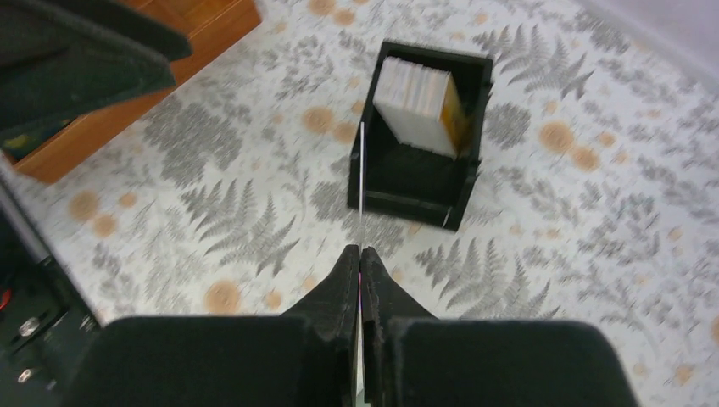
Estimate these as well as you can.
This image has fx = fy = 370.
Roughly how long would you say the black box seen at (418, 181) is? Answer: My estimate is 178 millimetres.
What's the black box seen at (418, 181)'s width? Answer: About 113 millimetres.
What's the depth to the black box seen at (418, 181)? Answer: 425 millimetres.
